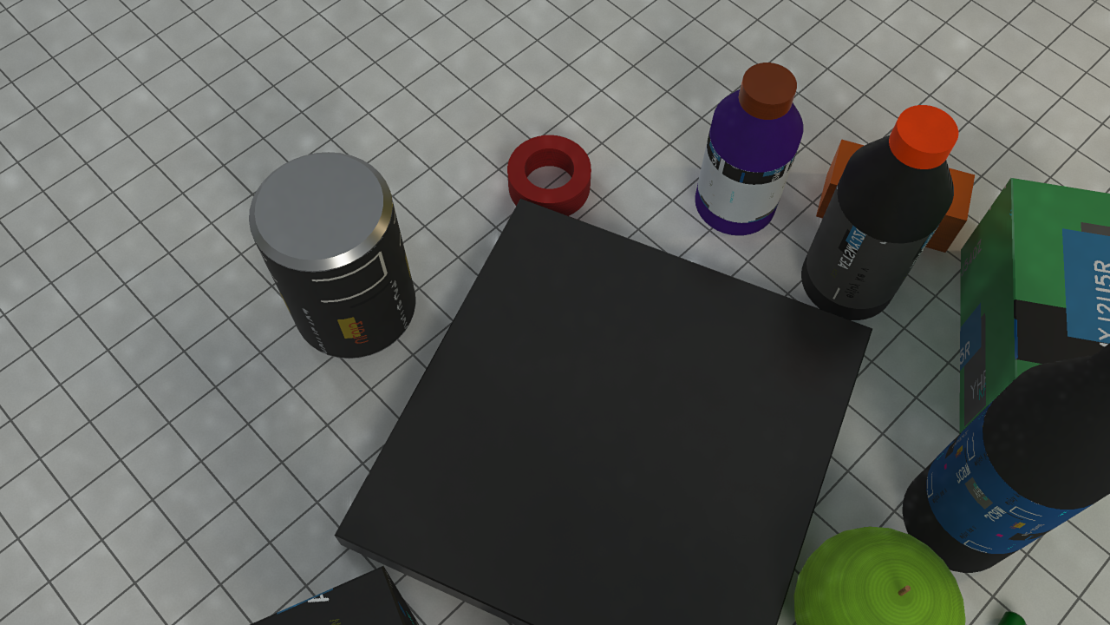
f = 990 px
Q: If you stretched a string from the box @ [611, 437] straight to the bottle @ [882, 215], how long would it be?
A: around 186 millimetres
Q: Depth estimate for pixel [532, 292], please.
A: around 587 millimetres
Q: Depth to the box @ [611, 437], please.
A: around 544 millimetres
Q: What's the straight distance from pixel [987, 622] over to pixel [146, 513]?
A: around 456 millimetres
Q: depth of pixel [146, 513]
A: around 544 millimetres
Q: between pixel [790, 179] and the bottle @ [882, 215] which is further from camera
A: pixel [790, 179]
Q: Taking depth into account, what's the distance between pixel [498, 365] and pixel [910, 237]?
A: around 235 millimetres
